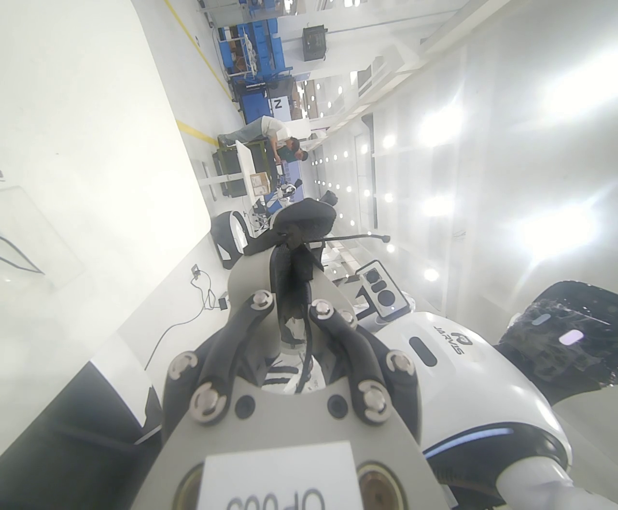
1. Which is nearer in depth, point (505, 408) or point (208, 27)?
point (505, 408)
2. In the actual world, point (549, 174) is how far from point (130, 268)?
5.14 meters
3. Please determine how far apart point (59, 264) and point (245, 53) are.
6.34 meters
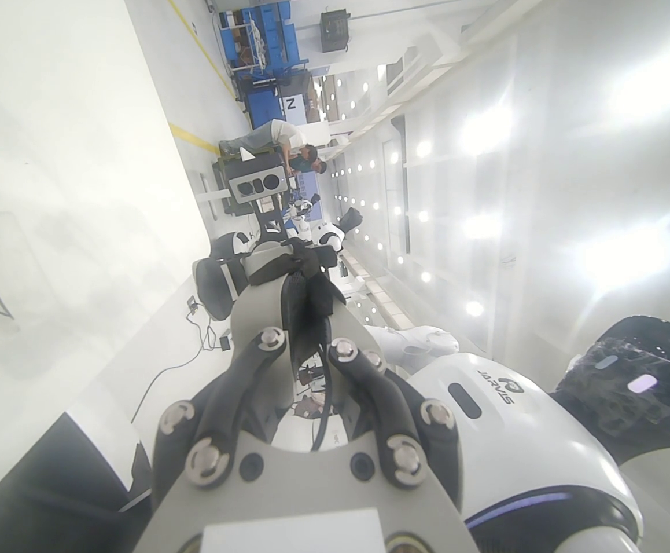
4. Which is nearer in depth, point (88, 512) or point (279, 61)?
point (88, 512)
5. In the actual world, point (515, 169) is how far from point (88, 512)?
5.75 meters
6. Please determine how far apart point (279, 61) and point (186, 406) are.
6.54 meters
